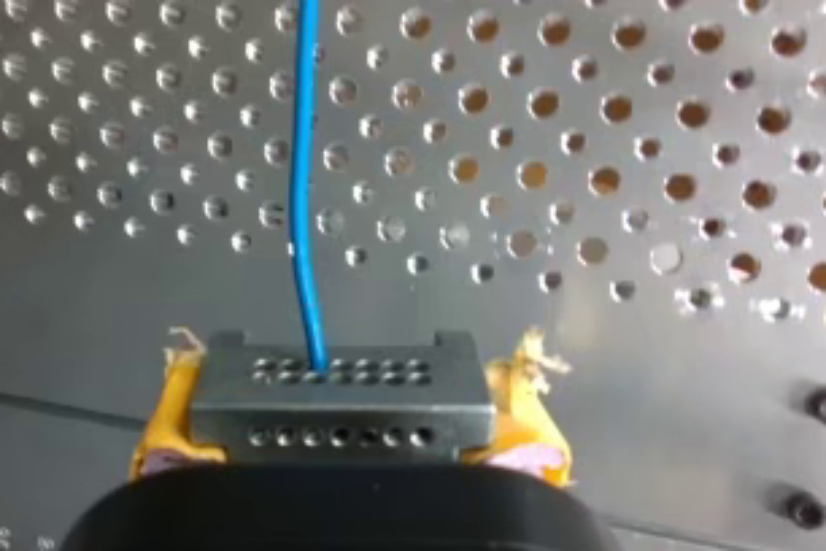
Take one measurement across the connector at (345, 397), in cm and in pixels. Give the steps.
True span ≈ 4.2 cm
Edge pixels: (193, 397), (489, 397)
Span in the image = 489 − 193 = 296 px
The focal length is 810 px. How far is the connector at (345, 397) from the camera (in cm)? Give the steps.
Distance = focal length × true span ÷ span in the image = 810 × 4.2 ÷ 296 = 11.5 cm
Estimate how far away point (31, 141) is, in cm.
28.9
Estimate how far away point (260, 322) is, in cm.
27.4
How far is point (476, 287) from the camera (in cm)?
24.9
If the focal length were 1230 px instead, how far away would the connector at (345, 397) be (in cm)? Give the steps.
Distance = focal length × true span ÷ span in the image = 1230 × 4.2 ÷ 296 = 17.5 cm
